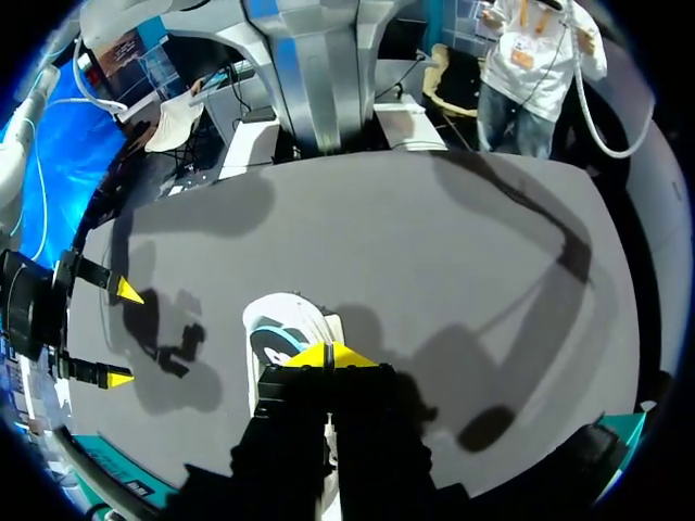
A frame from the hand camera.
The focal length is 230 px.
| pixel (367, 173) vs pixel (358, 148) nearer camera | pixel (367, 173) |
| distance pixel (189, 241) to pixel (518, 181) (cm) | 63.6 |
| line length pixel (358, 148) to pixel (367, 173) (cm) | 45.8 |
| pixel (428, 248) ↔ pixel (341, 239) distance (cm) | 12.1 |
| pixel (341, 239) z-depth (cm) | 31.8 |
